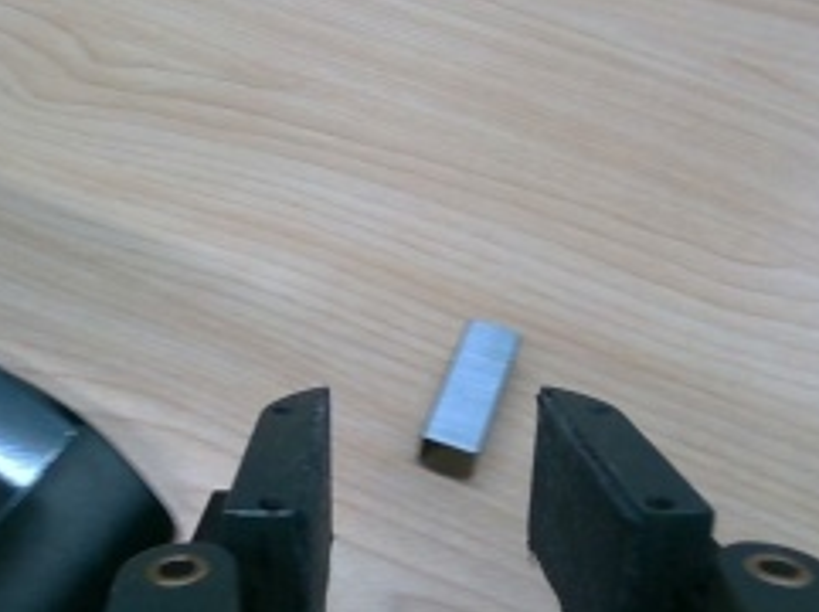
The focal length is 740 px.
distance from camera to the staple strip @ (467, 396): 160 mm.
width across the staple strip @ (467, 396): 12 mm.
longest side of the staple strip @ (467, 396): 36 mm.
